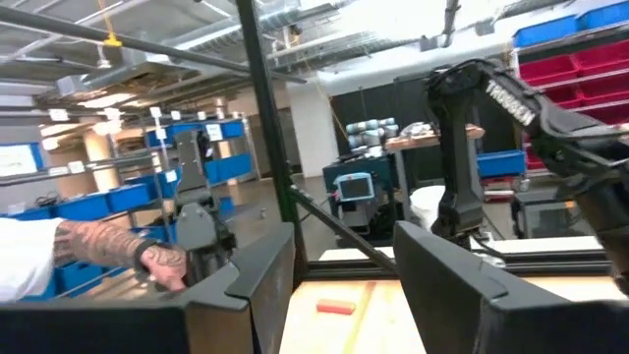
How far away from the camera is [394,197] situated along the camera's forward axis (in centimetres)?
303.2

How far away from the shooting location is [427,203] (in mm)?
2143

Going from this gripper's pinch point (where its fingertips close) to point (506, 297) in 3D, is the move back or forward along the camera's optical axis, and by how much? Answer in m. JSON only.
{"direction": "back", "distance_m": 0.051}

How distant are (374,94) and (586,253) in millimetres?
4387

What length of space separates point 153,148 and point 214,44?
1655 mm

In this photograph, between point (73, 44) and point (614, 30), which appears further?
point (73, 44)

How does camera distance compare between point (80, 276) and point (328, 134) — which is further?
point (328, 134)

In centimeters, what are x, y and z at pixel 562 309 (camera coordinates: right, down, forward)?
(3.4, 1.8, 4.3)

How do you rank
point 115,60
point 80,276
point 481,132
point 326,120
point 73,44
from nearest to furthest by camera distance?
1. point 481,132
2. point 80,276
3. point 73,44
4. point 115,60
5. point 326,120

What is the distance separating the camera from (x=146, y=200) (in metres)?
3.253

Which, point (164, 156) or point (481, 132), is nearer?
point (481, 132)

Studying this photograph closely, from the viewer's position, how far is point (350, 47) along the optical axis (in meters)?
4.854

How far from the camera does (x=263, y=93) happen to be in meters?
0.704

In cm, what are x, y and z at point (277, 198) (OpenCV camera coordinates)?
(-8.9, 4.7, 74.5)

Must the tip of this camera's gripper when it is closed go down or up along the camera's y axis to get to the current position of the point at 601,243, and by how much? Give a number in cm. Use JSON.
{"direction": "down", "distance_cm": 5.8}

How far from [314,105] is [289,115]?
46.4 cm

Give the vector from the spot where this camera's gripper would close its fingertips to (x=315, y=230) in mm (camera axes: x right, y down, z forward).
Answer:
(-9, 593, 3610)

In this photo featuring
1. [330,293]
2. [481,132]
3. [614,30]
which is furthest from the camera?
[614,30]

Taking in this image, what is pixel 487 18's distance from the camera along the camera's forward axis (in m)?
4.360

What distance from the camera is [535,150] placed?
41.1 centimetres

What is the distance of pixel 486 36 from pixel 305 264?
492.4 centimetres

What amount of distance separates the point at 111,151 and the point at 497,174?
4164 mm

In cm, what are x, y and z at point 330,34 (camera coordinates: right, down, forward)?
(20.9, -201.2, 443.8)

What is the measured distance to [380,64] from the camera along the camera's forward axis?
5043 millimetres

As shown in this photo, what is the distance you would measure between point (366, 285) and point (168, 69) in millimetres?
4602

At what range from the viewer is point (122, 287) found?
122.80 inches

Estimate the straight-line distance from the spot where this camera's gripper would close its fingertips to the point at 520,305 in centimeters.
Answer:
5.9
